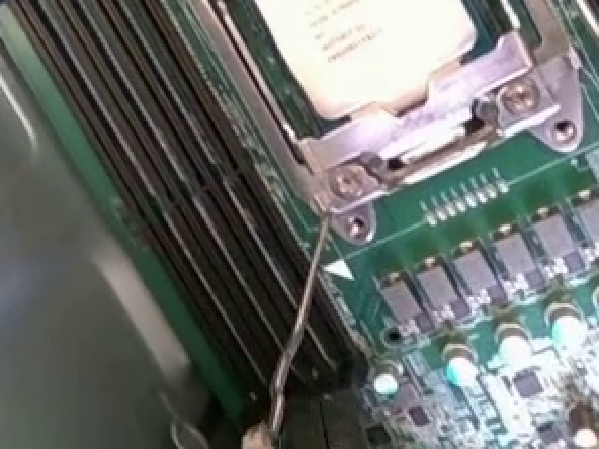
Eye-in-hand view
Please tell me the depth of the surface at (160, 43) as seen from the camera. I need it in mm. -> It's about 200 millimeters away.
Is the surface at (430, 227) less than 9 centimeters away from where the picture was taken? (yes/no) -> No.
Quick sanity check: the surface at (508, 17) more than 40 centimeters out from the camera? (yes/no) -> No.
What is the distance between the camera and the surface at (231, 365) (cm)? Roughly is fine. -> Looks like 23 centimeters.
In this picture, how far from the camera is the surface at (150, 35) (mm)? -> About 203 millimeters.
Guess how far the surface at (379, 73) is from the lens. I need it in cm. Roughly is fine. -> About 19 centimeters from the camera.
